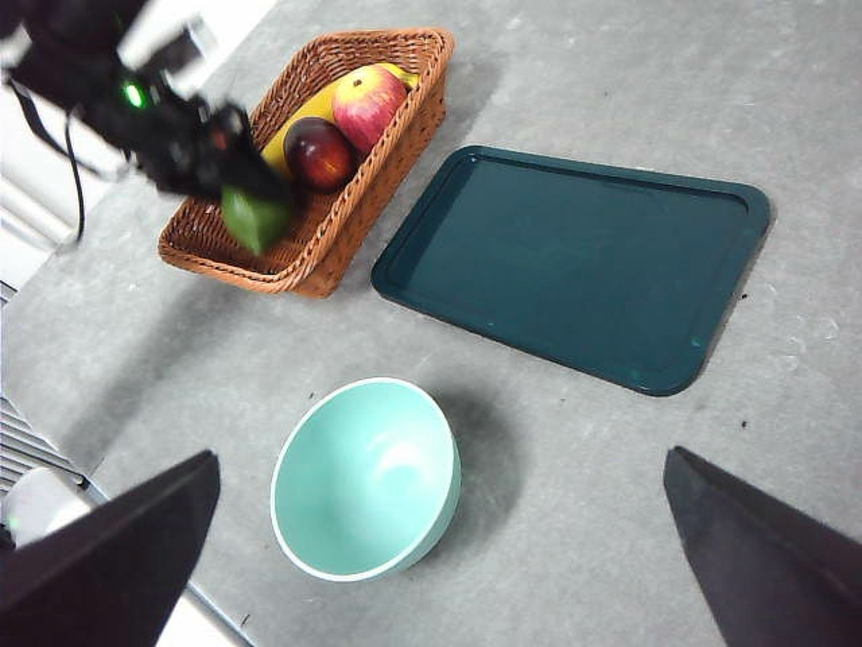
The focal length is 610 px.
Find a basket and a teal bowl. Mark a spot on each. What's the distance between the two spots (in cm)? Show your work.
Basket: at (342, 201), depth ≈ 48.0 cm
Teal bowl: at (362, 476), depth ≈ 40.8 cm
Offset in the image plane ≈ 20.1 cm
Depth offset = 48.0 − 40.8 = 7.2 cm
Straight-line distance = √(offset in the image plane² + depth offset²) = √(20.1² + 7.2²) = 21.4 cm
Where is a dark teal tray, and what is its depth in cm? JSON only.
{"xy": [571, 263], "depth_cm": 43.6}
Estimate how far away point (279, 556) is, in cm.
41.2
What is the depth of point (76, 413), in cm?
57.0
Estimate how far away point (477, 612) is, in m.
0.343
